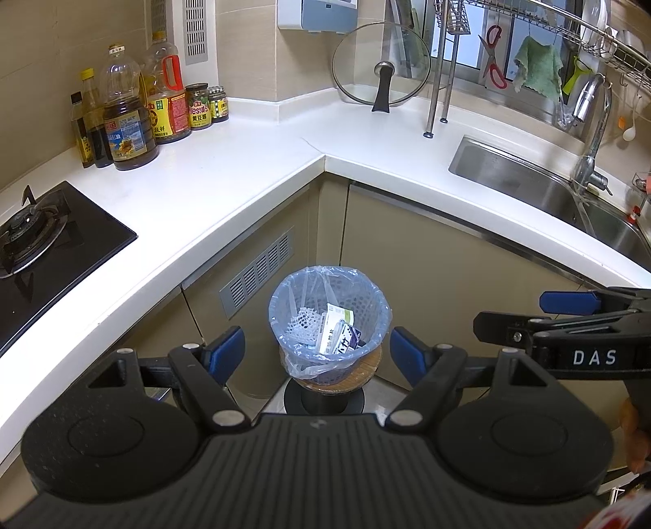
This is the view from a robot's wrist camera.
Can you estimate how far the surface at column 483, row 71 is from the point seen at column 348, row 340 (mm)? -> 1040
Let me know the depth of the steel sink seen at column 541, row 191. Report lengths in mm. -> 754
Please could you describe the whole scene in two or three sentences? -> A pale worktop runs around a corner, with a black hob on the left, bottles and jars near the wall, and a metal sink with a tap on the right. A glass lid stands upright near the back, and a wire rack hangs above the sink area by the window. Below the worktop are beige cupboards and a blue-lined bin holding some discarded wrappers, with black robot parts across the foreground.
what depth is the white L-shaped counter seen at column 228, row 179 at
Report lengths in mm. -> 509
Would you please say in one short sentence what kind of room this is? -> This is a kitchen.
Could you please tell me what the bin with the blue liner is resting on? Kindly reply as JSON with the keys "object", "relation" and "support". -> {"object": "bin with a blue liner", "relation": "on", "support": "round stool"}
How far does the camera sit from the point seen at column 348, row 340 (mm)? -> 620
